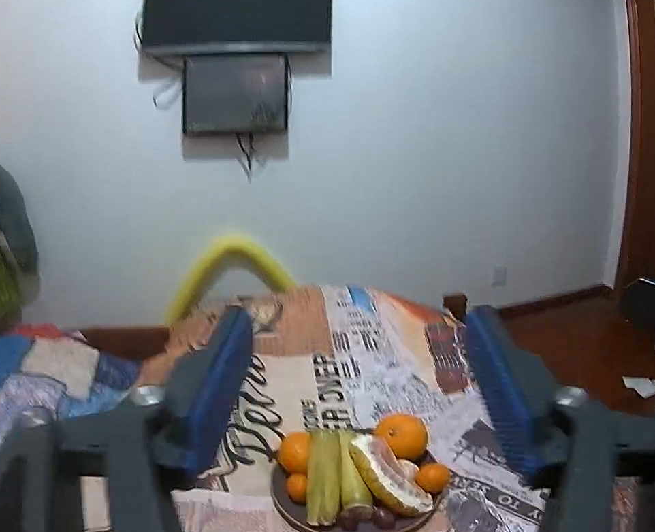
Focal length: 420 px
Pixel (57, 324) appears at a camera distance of 63.0 in.
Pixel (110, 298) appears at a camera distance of 63.6 in.
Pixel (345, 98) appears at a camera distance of 61.7 in.
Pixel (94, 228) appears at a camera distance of 59.7 in.
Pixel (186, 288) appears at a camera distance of 64.5 in.
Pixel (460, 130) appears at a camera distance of 67.3 in.
